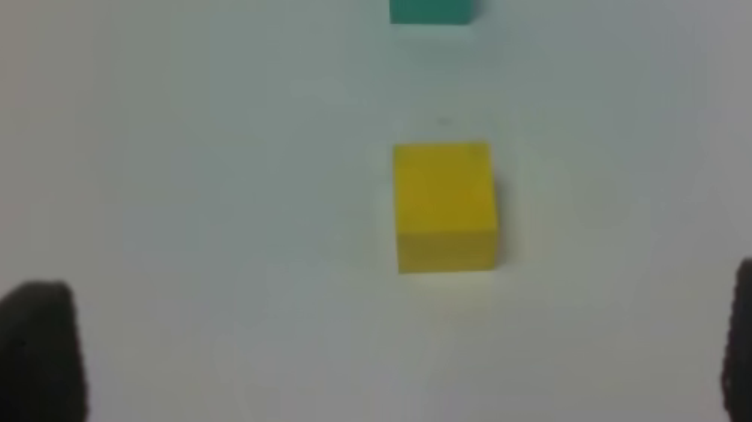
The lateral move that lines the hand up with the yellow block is 1.2 inches to the right.
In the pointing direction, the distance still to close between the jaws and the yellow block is 8.3 inches.
